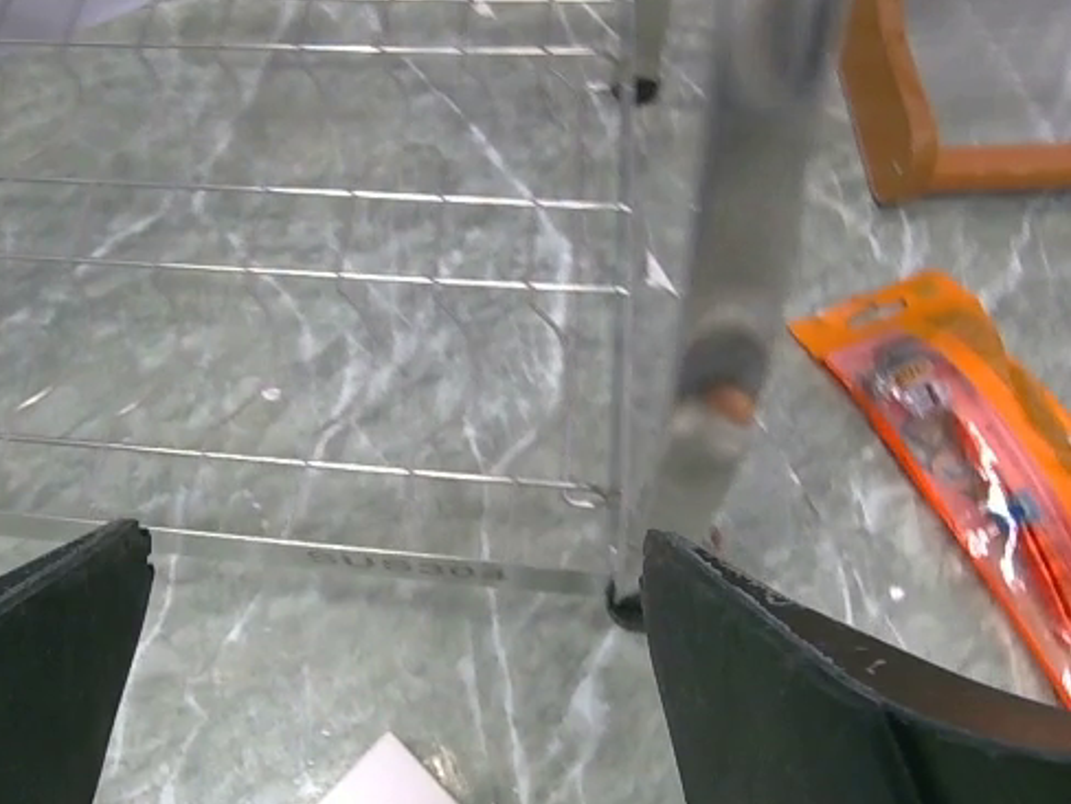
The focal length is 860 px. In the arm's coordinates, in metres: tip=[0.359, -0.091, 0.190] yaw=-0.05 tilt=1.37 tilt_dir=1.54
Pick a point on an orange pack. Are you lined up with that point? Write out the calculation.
Orange pack: pixel (1017, 482)
Going straight down, the gripper lands at: (454, 729)
Gap right in the image: about 0.203 m
Gap up in the image: about 0.079 m
Image right, in the arm's axes = (cos(yaw), sin(yaw)) = (cos(-0.05), sin(-0.05)) = (0.999, -0.050)
Image up, in the arm's axes = (-sin(yaw), cos(yaw)) = (0.050, 0.999)
Move = gap right * image right + gap up * image up = 0.203 * (0.999, -0.050) + 0.079 * (0.050, 0.999) = (0.207, 0.069) m
Goal = tip + move = (0.359, -0.091) + (0.207, 0.069) = (0.566, -0.022) m
Length of the move = sqrt(0.207^2 + 0.069^2) = 0.218 m
Lined up (within 0.02 m)? 0.218 >= 0.02, so no
